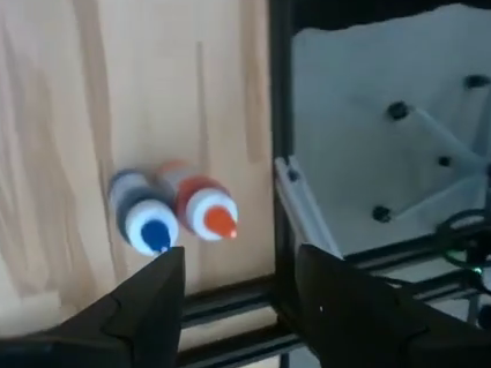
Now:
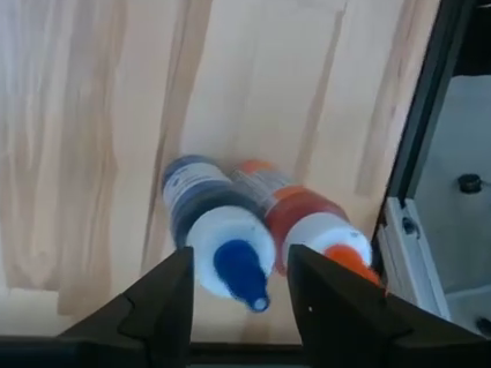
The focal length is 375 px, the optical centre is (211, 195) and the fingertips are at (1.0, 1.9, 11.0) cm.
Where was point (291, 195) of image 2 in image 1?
[186, 183]
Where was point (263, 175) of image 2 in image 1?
[173, 172]
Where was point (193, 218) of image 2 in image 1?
[125, 214]
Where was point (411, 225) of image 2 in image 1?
[294, 175]
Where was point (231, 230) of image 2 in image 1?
[148, 215]
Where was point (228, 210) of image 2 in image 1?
[144, 203]
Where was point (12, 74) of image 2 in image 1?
out of view
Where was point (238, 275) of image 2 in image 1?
[156, 240]
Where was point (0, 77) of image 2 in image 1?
out of view
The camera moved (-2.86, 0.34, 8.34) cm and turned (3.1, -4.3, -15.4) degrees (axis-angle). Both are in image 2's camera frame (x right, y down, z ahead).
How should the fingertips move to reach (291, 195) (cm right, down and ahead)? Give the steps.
Same point in image 1: (186, 183)
Lens distortion: small
Without the rotation = (186, 183) rotated by (-3.1, 4.3, 15.4) degrees = (215, 201)
Parallax in x = 215 - 291 = -76 px
Pixels from centre = 215 - 211 = 4 px
Depth = (focal length * move right - pixels from centre * move ahead) / parallax = (375 * (-2.86) - 4 * 8.34) / (-76) = (-1072.5 - 33.36) / (-76) = -1105.86 / (-76) = 14.6 cm
Right of the camera = (x - centre x) * depth / focal length = (291 - 211) * 14.6 / 375 = 3.1 cm
Down from the camera = (y - centre y) * depth / focal length = (195 - 195) * 14.6 / 375 = 0.0 cm
From the fingertips = (right, down, depth) - fingertips = (3.1, 0.0, 14.6) - (1.0, 1.9, 11.0) = (2.1, -1.9, 3.6) cm
Between the fingers? no
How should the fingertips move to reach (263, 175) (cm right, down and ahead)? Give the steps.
Same point in image 1: (173, 172)
Lens distortion: small
Without the rotation = (173, 172) rotated by (-3.1, 4.3, 15.4) degrees = (206, 187)
Parallax in x = 206 - 263 = -57 px
Pixels from centre = 206 - 211 = -5 px
Depth = (focal length * move right - pixels from centre * move ahead) / parallax = (375 * (-2.86) - (-5) * 8.34) / (-57) = (-1072.5 - (-41.7)) / (-57) = -1030.8 / (-57) = 18.1 cm
Right of the camera = (x - centre x) * depth / focal length = (263 - 211) * 18.1 / 375 = 2.5 cm
Down from the camera = (y - centre y) * depth / focal length = (175 - 195) * 18.1 / 375 = -1.0 cm
From the fingertips = (right, down, depth) - fingertips = (2.5, -1.0, 18.1) - (1.0, 1.9, 11.0) = (1.5, -2.9, 7.1) cm
Between the fingers? no
